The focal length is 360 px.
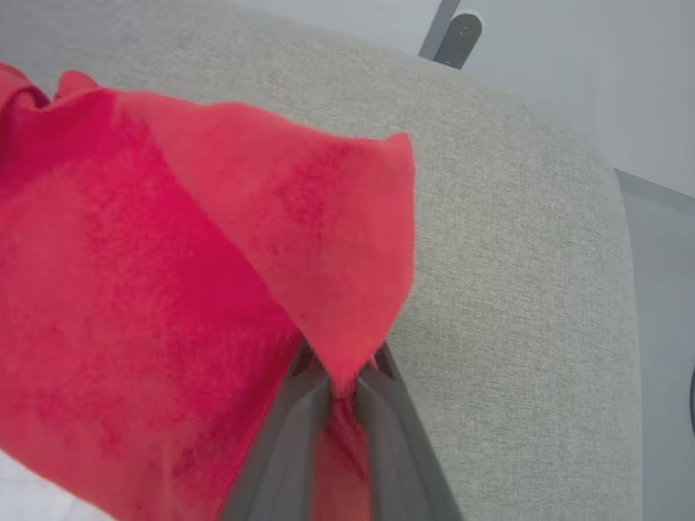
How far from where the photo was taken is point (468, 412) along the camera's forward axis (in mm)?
192

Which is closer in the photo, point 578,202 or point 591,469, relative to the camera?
point 591,469

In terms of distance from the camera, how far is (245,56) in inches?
9.23

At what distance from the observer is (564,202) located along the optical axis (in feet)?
0.854

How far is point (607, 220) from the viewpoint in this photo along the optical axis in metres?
0.267

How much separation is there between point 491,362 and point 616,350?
0.094 metres

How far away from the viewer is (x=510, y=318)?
0.711 feet

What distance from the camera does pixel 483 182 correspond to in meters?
0.246

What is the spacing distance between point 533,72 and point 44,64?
627mm

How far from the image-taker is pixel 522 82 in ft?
1.931

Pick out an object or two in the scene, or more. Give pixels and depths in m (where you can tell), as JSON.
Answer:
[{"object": "red T-shirt", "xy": [129, 255]}, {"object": "grey upholstered cushion", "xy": [526, 218], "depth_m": 0.246}]

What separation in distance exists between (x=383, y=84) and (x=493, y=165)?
0.098 metres

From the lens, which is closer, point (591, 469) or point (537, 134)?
point (591, 469)

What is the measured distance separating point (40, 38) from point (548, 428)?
0.381 metres

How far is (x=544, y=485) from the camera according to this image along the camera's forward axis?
19.4cm

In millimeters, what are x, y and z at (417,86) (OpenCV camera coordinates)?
(52, -129, 265)

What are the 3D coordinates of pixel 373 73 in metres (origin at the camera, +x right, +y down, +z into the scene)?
(0.019, -0.136, 0.258)

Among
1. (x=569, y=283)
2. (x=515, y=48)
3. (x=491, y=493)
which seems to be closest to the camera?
(x=491, y=493)
